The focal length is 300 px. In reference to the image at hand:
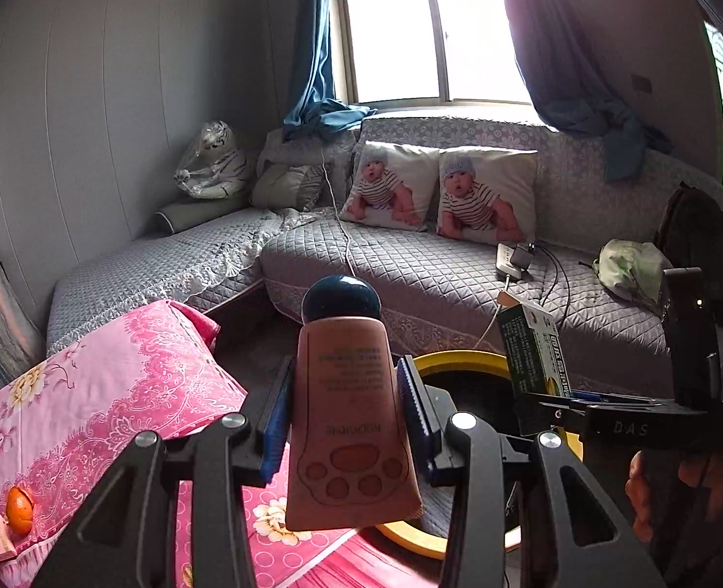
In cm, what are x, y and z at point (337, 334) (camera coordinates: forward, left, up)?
(10.6, 0.8, -1.4)

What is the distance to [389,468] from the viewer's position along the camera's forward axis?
8.6cm

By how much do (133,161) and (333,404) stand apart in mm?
2003

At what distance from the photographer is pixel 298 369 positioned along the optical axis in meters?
0.103

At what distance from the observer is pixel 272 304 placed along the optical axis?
1.266 meters

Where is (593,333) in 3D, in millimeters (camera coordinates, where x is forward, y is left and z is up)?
(538, -537, -93)

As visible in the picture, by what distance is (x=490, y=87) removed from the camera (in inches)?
50.89

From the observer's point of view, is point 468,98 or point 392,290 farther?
point 468,98

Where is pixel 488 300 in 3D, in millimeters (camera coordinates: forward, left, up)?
(670, -301, -16)

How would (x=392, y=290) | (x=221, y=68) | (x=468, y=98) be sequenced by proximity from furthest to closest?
(x=221, y=68) → (x=468, y=98) → (x=392, y=290)

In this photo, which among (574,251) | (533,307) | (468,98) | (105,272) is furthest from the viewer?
(468,98)

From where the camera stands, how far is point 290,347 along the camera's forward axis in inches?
48.04

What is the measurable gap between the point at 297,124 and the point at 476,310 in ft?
4.710

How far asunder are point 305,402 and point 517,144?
4.257 feet

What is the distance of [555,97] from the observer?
0.868 metres

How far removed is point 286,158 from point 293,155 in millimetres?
61

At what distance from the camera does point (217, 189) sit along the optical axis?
159.2 cm

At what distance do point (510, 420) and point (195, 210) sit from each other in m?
1.767

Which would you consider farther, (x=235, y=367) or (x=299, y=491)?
(x=235, y=367)

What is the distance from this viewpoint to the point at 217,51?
1.430 meters

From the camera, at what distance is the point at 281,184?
1540mm

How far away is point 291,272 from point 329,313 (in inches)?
37.67

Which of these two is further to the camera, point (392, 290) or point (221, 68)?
point (221, 68)
